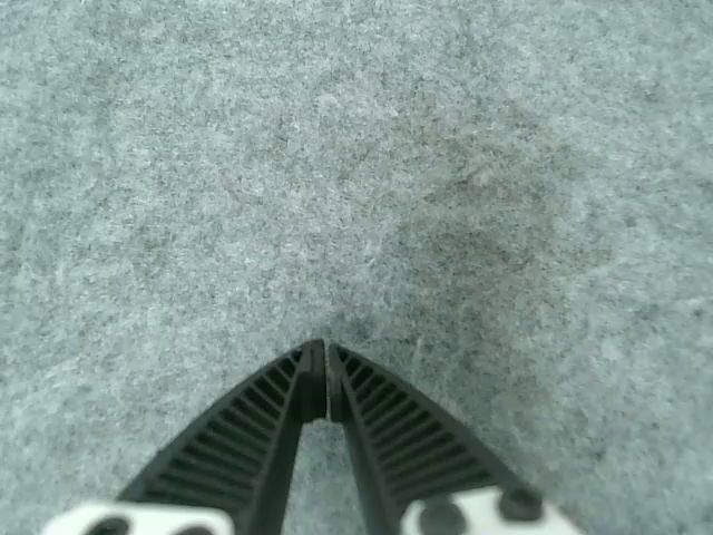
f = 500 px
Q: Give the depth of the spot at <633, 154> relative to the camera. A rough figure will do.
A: 18 centimetres
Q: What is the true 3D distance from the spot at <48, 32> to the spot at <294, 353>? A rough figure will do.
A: 15 centimetres
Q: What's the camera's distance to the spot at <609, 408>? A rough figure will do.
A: 16 centimetres
